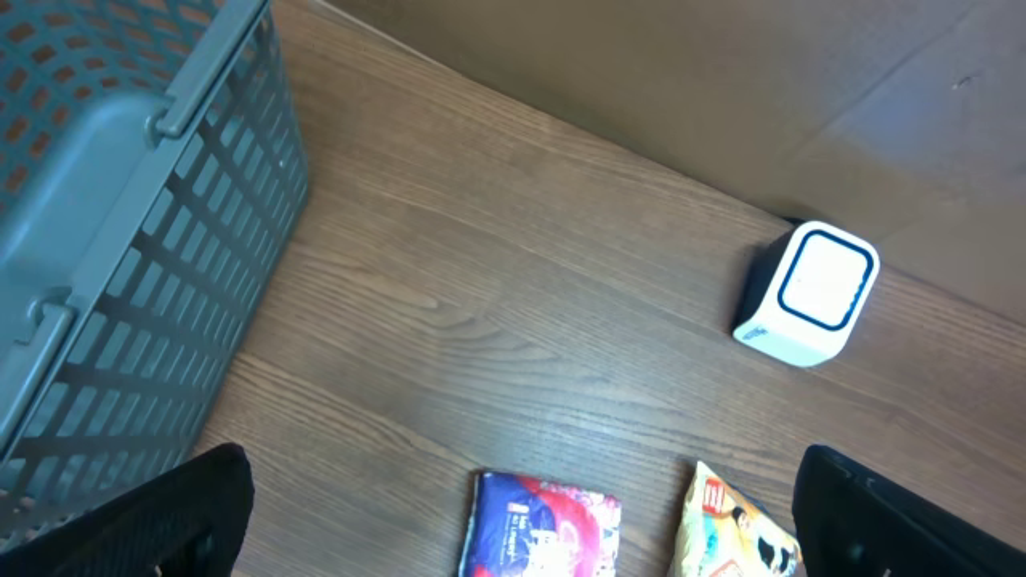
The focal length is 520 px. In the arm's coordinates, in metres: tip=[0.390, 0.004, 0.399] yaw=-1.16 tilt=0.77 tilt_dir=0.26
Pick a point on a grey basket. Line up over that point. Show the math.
Grey basket: at (154, 159)
Spot straight below the gripper: (445, 455)
Error right in the image ≈ -0.156 m
Error up in the image ≈ 0.138 m
Image right, in the arm's axes = (cos(yaw), sin(yaw)) = (cos(-1.16), sin(-1.16)) = (0.399, -0.917)
Image up, in the arm's axes = (-sin(yaw), cos(yaw)) = (0.917, 0.399)
Move = error right × image right + error up × image up = -0.156 × (0.399, -0.917) + 0.138 × (0.917, 0.399) = (0.064, 0.198) m
Target = tip + move = (0.390, 0.004) + (0.064, 0.198) = (0.454, 0.202) m
Length of the move = √(0.064² + 0.198²) = 0.208 m
Already lined up (within 0.02 m)? 0.208 ≥ 0.02, so no
